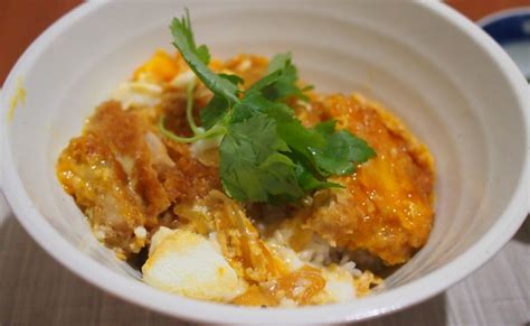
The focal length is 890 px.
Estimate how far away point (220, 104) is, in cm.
30.9
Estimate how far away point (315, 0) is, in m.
0.353
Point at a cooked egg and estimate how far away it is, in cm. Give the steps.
Location: (190, 267)
Opposite edges: (150, 249), (243, 291)
Apparent size = sqrt((243 - 150)^2 + (291 - 249)^2) = 102 px
Real size: about 3.2 cm
Distance = focal length * real size / apparent size = 890 * 3.2 / 102 = 27.9 cm
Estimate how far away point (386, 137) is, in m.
0.321
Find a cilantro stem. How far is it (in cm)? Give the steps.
Location: (193, 138)
Opposite edges: (160, 131), (225, 132)
Apparent size = sqrt((225 - 160)^2 + (132 - 131)^2) = 65 px
Real size: about 2.1 cm
Distance = focal length * real size / apparent size = 890 * 2.1 / 65 = 28.8 cm
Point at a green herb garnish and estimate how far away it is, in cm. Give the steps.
Location: (264, 130)
Opposite edges: (172, 34), (338, 186)
Apparent size = sqrt((338 - 172)^2 + (186 - 34)^2) = 225 px
Real size: about 7.4 cm
Distance = focal length * real size / apparent size = 890 * 7.4 / 225 = 29.3 cm
